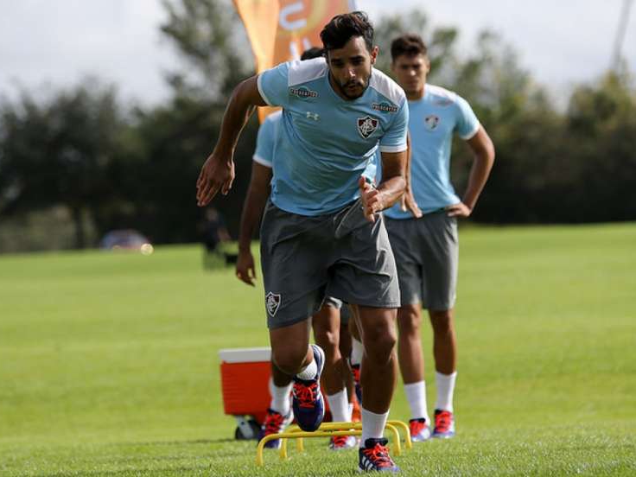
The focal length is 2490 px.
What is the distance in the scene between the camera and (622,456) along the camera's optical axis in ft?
40.8

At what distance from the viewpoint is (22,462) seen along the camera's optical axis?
53.3 feet

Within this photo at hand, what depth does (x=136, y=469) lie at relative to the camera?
14.1m

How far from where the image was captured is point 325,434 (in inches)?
572

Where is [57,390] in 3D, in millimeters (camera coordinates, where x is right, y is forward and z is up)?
(-3199, 30600, -1862)

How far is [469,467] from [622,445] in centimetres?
224

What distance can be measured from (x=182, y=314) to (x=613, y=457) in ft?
118

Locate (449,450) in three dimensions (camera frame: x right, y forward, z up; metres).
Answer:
(0.77, 14.49, -1.23)

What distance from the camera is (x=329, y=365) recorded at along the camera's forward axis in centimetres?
1686

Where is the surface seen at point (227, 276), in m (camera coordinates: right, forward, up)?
(-2.68, 74.07, -1.14)

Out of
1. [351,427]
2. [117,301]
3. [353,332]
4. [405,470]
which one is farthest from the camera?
[117,301]

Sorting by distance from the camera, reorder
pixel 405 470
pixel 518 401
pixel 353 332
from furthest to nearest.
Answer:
1. pixel 518 401
2. pixel 353 332
3. pixel 405 470

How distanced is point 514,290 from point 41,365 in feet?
60.0

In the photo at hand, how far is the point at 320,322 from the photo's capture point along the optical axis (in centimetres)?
1678

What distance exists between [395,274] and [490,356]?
18724 millimetres

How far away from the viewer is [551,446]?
14466mm

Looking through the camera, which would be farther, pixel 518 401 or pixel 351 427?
pixel 518 401

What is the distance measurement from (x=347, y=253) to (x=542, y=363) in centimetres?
1737

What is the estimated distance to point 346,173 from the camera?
1333 cm

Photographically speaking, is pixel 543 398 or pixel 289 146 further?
pixel 543 398

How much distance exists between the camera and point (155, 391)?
29.7 m

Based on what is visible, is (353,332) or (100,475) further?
(353,332)

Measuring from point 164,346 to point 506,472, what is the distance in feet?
85.9
